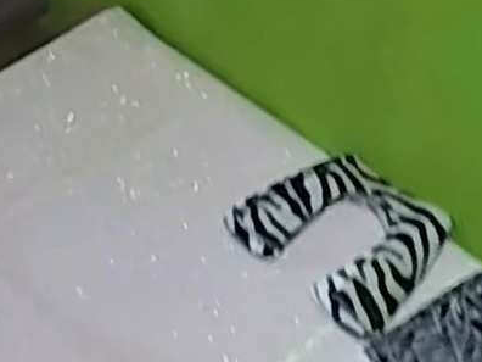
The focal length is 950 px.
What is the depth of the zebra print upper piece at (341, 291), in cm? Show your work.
Edge pixels: (235, 204), (391, 322)
Actual size: about 16.1 cm
Apparent size = sqrt((391 - 235)^2 + (322 - 204)^2) = 196 px
Depth = focal length * actual size / apparent size = 950 * 16.1 / 196 = 78.0 cm
